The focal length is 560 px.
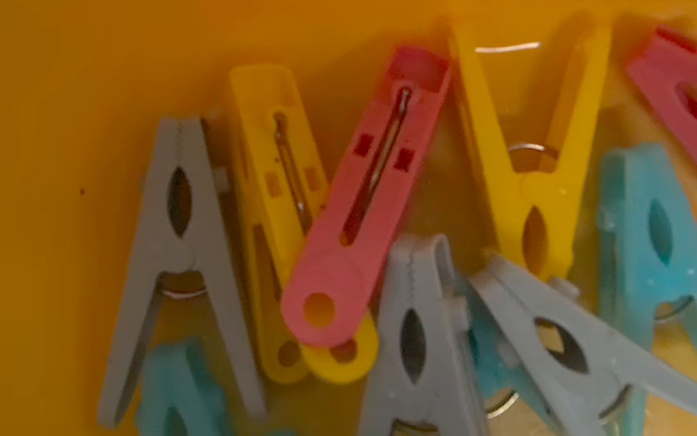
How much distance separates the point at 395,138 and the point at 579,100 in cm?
3.6

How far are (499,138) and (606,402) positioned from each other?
0.046m

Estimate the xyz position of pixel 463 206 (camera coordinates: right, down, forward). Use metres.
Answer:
(0.023, -0.002, 0.111)

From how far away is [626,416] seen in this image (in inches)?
4.17

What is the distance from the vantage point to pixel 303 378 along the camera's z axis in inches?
4.54

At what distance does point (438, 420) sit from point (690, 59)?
0.252 feet

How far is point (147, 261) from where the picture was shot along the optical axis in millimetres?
107

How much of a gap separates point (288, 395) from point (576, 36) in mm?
88

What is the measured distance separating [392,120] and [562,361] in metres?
0.049

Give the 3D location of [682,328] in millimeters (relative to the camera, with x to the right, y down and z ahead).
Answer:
(67, 20, 113)

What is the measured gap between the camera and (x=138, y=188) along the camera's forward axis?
0.355ft

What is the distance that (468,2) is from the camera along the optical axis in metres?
0.102

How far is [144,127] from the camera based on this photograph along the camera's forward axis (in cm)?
10.5

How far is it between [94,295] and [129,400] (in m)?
0.022

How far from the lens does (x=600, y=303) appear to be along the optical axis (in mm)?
114

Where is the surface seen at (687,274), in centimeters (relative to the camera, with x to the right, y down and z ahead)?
(6.5, 1.0, 10.7)

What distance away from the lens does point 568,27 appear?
106mm

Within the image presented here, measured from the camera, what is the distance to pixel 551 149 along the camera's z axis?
10.6 cm
